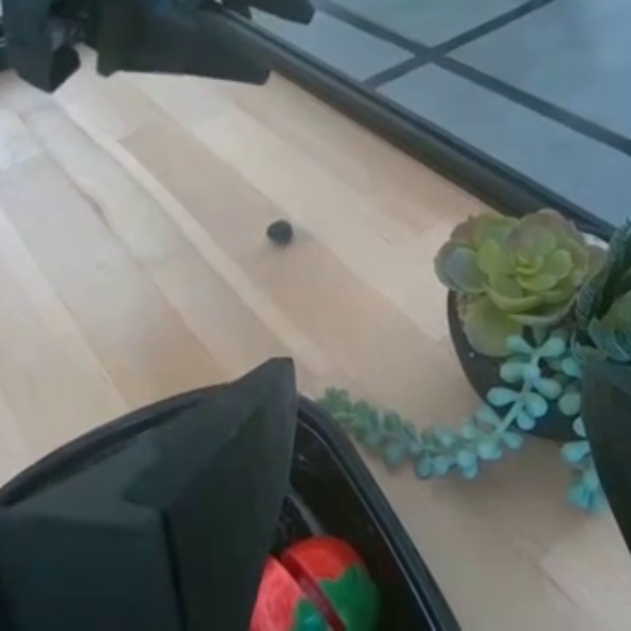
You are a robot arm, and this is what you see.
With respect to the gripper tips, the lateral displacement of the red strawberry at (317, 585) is 3 cm left.
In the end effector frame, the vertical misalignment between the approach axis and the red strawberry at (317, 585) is 10 cm down.
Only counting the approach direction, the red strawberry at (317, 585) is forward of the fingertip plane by 6 cm.
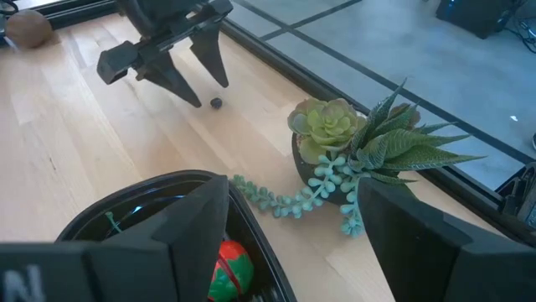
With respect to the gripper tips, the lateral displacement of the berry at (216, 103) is 8 cm left.
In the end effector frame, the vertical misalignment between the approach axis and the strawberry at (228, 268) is 9 cm down.
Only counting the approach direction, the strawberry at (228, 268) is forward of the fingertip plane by 6 cm.
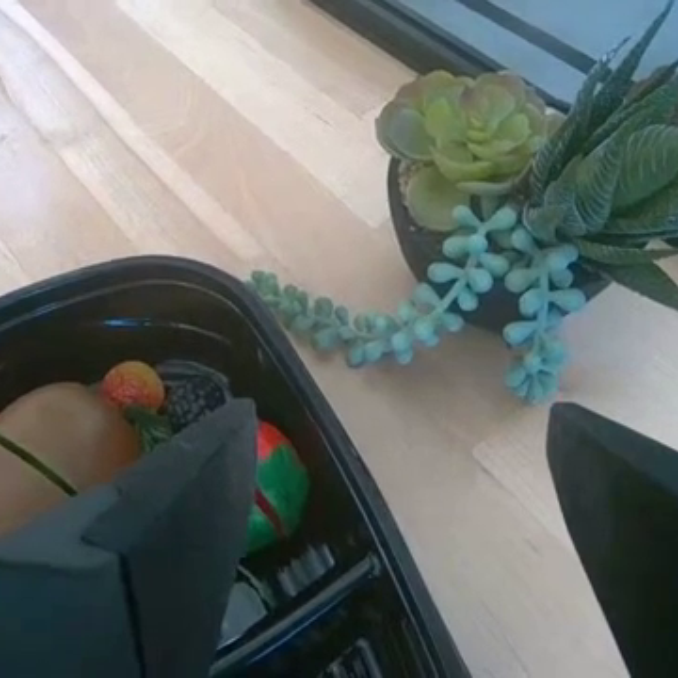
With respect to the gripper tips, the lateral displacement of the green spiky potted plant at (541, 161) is 5 cm right.
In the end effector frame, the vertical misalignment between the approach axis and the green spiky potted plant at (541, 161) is 4 cm up.
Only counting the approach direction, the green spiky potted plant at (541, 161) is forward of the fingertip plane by 11 cm.
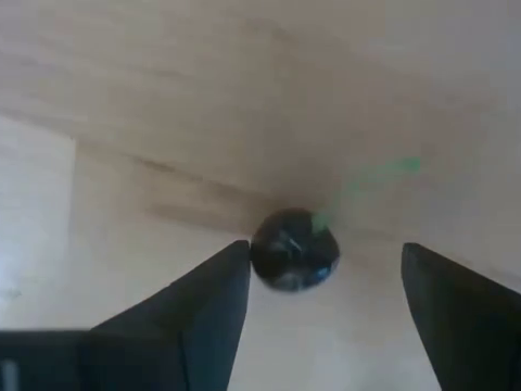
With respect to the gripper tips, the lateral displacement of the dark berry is 1 cm left.
